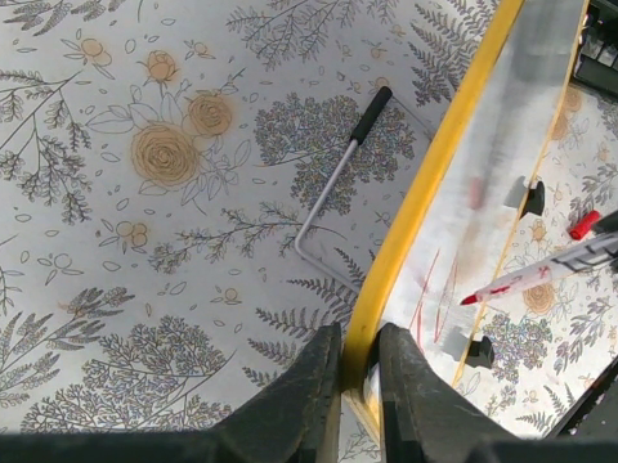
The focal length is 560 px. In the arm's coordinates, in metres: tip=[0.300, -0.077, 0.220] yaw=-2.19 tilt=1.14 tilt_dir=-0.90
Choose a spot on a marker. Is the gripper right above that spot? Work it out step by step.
Marker: at (599, 246)
Spot straight below the gripper: (186, 359)
Offset right in the image ≈ 0.099 m
Offset up in the image ≈ 0.039 m
Image right, in the arm's axes = (cos(yaw), sin(yaw)) = (cos(-2.19), sin(-2.19)) = (-0.580, -0.814)
Image up, in the arm's axes = (-sin(yaw), cos(yaw)) = (0.814, -0.580)
Move = offset right × image right + offset up × image up = 0.099 × (-0.580, -0.814) + 0.039 × (0.814, -0.580) = (-0.026, -0.103) m
Goal = tip + move = (0.300, -0.077) + (-0.026, -0.103) = (0.274, -0.180) m
Length of the move = √((-0.026)² + (-0.103)²) = 0.106 m
Lined up (within 0.02 m)? 0.106 ≥ 0.02, so no
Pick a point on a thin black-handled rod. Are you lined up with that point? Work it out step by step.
Thin black-handled rod: at (340, 167)
Spot straight below the gripper: (186, 359)
Offset right in the image ≈ 0.097 m
Offset up in the image ≈ 0.138 m
Image right, in the arm's axes = (cos(yaw), sin(yaw)) = (cos(-2.19), sin(-2.19)) = (-0.580, -0.814)
Image up, in the arm's axes = (-sin(yaw), cos(yaw)) = (0.814, -0.580)
Move = offset right × image right + offset up × image up = 0.097 × (-0.580, -0.814) + 0.138 × (0.814, -0.580) = (0.056, -0.159) m
Goal = tip + move = (0.300, -0.077) + (0.056, -0.159) = (0.356, -0.236) m
Length of the move = √(0.056² + (-0.159)²) = 0.169 m
Lined up (within 0.02 m)? 0.169 ≥ 0.02, so no
